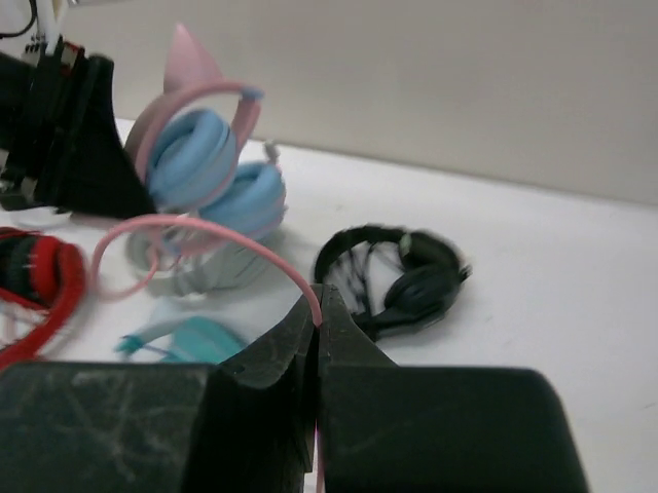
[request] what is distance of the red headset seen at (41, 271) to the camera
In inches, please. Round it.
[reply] 17 inches
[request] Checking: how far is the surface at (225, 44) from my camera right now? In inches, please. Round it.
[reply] 26 inches
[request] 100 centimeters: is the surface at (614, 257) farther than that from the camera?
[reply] no
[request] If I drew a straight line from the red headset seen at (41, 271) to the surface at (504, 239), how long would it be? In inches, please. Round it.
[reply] 24 inches
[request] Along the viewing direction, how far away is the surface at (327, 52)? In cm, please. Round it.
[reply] 62 centimeters
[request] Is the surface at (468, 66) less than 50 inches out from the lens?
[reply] yes
